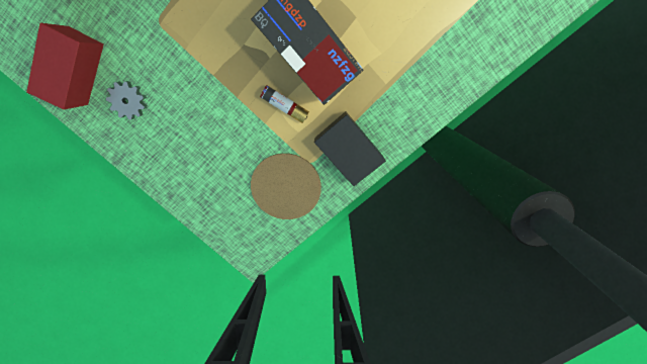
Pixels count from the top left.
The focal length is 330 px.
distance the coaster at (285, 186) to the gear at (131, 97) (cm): 23.6
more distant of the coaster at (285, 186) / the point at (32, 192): point at (32, 192)
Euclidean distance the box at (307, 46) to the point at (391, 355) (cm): 58.5
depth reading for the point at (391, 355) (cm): 64.8
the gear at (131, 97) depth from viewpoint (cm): 43.9
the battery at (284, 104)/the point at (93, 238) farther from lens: point at (93, 238)
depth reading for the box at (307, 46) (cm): 36.0
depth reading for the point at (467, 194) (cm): 85.3
